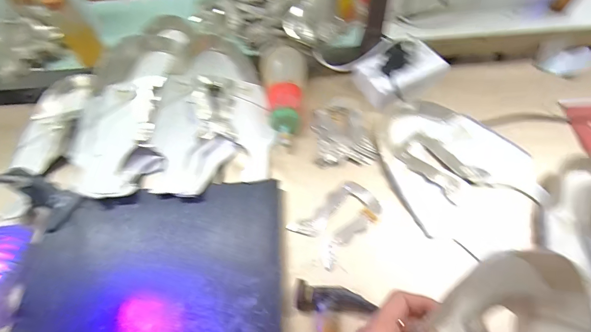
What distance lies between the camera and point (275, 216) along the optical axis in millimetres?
417

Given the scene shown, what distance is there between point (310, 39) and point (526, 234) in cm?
40.4

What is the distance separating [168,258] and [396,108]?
0.369 m

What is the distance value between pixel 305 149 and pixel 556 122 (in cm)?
35.5

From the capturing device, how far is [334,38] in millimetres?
534

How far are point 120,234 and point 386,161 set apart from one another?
35.5cm

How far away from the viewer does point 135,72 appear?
50.6cm

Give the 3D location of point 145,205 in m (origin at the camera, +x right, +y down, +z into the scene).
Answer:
(-0.191, 0.050, 0.422)

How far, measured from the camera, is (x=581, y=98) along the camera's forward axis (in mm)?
499

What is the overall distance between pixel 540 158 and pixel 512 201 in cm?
7.4

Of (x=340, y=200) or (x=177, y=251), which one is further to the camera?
(x=340, y=200)

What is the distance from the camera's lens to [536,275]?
0.261m

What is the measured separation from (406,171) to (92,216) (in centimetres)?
41.6

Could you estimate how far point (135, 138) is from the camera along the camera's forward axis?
0.486 meters

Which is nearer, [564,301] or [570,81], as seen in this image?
[564,301]

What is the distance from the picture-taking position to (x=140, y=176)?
0.473 metres

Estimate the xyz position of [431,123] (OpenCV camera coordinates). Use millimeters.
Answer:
(195, -61, 474)

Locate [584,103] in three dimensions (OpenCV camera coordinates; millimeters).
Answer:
(427, -93, 489)

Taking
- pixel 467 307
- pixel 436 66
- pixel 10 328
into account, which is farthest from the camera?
pixel 436 66

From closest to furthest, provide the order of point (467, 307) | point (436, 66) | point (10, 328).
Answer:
1. point (467, 307)
2. point (10, 328)
3. point (436, 66)

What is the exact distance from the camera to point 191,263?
381 mm

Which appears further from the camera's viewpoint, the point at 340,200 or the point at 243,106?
the point at 243,106

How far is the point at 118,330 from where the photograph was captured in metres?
0.356
